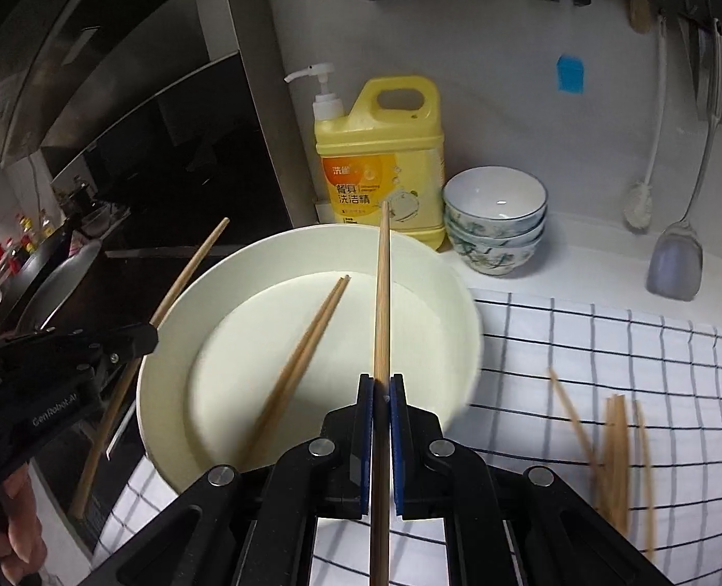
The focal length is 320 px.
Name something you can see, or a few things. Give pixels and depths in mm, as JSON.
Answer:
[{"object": "checked cloth", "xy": [636, 353], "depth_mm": 230}, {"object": "basin", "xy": [460, 291], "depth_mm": 236}]

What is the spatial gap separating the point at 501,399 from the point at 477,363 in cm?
8.7

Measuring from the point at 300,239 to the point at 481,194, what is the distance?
0.694 ft

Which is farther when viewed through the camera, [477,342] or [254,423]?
[254,423]

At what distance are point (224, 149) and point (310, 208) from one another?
0.164 meters

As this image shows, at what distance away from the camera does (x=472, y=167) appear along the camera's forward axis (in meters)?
0.369

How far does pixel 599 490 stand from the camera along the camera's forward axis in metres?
0.158

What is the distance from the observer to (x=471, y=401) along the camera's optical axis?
246mm

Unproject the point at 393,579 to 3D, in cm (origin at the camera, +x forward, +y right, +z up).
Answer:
(15.1, 1.9, -19.6)

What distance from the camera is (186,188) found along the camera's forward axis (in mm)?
439

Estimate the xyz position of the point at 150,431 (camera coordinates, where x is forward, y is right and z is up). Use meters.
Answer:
(0.192, -0.167, -0.105)

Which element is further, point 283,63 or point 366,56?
point 283,63

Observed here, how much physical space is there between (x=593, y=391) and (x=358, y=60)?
17.54 inches

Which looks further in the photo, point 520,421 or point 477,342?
point 520,421

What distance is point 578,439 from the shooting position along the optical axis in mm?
197

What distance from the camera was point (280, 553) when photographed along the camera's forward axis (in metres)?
0.041

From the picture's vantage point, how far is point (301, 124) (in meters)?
0.404

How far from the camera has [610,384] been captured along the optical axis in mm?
222
